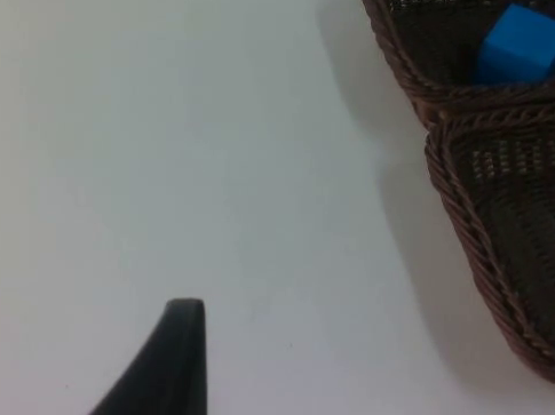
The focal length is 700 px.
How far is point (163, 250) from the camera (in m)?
0.489
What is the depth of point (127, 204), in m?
0.517
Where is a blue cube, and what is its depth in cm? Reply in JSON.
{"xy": [522, 45], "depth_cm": 51.7}
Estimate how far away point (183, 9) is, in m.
0.668
